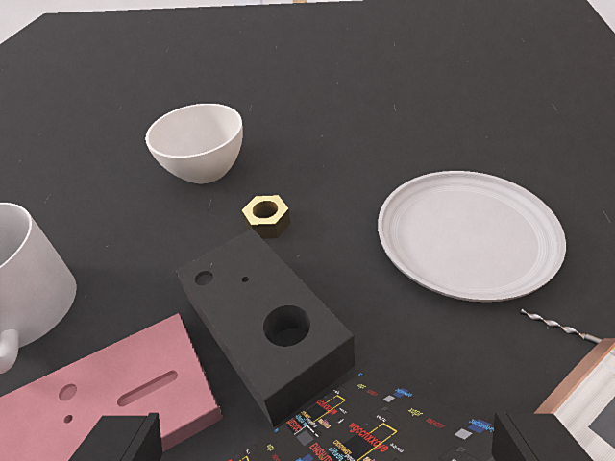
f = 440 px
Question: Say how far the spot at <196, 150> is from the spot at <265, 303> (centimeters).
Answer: 22

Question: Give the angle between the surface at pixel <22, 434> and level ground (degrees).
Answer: 0

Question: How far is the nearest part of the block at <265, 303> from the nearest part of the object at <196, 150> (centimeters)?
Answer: 9

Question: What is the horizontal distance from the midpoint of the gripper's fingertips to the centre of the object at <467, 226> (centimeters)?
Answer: 21

